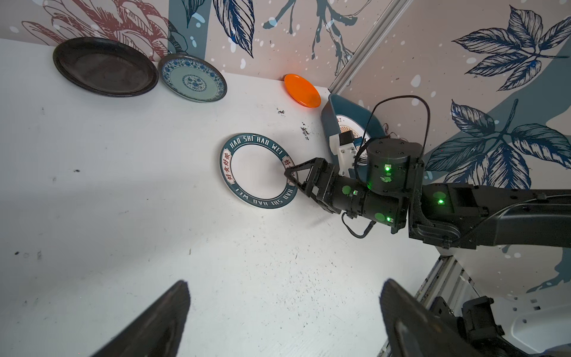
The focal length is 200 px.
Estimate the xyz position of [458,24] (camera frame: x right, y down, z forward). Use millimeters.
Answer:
(489, -393, 561)

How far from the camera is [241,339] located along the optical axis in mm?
280

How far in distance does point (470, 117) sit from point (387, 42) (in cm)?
36.0

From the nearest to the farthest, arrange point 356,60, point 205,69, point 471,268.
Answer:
point 205,69, point 471,268, point 356,60

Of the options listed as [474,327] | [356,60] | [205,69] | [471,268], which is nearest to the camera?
[474,327]

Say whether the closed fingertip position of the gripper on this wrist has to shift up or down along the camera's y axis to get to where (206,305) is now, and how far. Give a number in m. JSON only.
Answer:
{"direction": "down", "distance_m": 0.121}

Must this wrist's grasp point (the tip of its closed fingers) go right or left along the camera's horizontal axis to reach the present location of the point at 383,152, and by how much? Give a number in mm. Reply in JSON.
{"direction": "right", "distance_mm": 135}

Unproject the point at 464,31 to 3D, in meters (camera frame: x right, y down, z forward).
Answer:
(0.497, -0.370, 0.553)

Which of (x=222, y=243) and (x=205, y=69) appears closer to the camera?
(x=222, y=243)

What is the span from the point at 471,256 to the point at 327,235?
1.753ft

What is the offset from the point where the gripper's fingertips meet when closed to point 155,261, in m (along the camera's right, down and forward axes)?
(-0.178, 0.062, 0.183)

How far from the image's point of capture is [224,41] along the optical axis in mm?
526

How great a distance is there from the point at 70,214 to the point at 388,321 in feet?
1.200

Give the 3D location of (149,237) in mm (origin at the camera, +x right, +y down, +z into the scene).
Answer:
(-194, 85, 288)

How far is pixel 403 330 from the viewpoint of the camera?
7.9cm

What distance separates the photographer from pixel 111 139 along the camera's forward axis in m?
0.328

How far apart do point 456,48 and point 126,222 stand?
2.841 feet

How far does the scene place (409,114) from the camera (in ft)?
2.265

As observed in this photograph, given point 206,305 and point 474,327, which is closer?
point 206,305

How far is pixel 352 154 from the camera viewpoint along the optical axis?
1.276 ft

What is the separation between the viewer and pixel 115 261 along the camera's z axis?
258 millimetres

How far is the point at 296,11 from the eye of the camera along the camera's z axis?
55.4 centimetres

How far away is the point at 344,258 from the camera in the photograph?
1.443ft

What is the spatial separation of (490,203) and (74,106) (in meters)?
0.618

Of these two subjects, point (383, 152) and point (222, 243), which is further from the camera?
point (222, 243)

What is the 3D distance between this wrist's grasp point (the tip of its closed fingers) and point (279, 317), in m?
0.275
